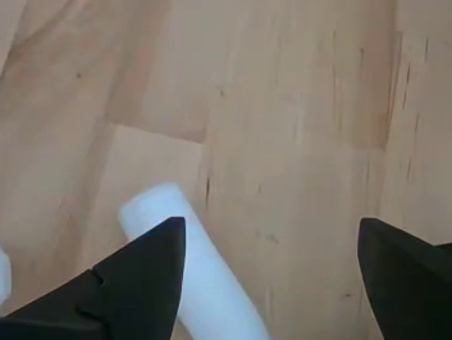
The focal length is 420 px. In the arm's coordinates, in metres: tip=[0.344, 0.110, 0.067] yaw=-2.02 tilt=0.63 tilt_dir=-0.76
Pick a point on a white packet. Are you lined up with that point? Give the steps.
White packet: at (195, 280)
Spot straight below the gripper: (224, 244)
Offset right in the image ~ -0.015 m
Offset up in the image ~ -0.015 m
Image right, in the arm's axes = (cos(yaw), sin(yaw)) = (cos(-2.02), sin(-2.02)) = (-0.434, -0.901)
Image up, in the arm's axes = (-sin(yaw), cos(yaw)) = (0.901, -0.434)
Move = offset right * image right + offset up * image up = -0.015 * (-0.434, -0.901) + (-0.015) * (0.901, -0.434) = (-0.007, 0.020) m
Goal = tip + move = (0.344, 0.110) + (-0.007, 0.020) = (0.337, 0.130) m
Distance to move = sqrt((-0.007)**2 + 0.020**2) = 0.021 m
Lined up (within 0.02 m)? 0.021 >= 0.02, so no
